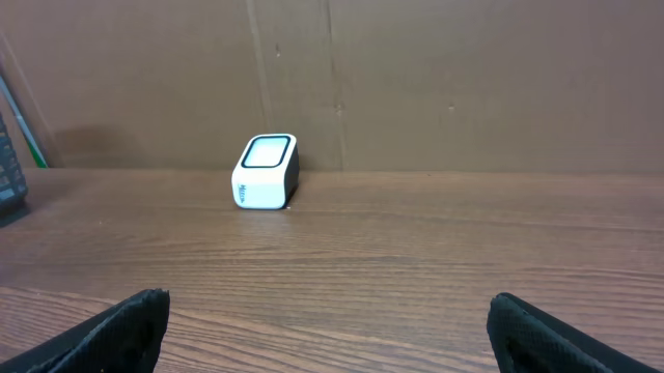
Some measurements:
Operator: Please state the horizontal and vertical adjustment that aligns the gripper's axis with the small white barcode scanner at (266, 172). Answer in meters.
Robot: The gripper should go 0.100 m to the left and 0.127 m down.
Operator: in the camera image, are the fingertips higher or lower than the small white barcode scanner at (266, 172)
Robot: The fingertips are lower in the camera image.
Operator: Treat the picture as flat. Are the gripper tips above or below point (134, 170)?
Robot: The gripper tips appear below point (134, 170) in the picture.
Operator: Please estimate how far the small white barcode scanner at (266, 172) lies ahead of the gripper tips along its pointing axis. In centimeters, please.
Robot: 41.0 cm along the approach axis.
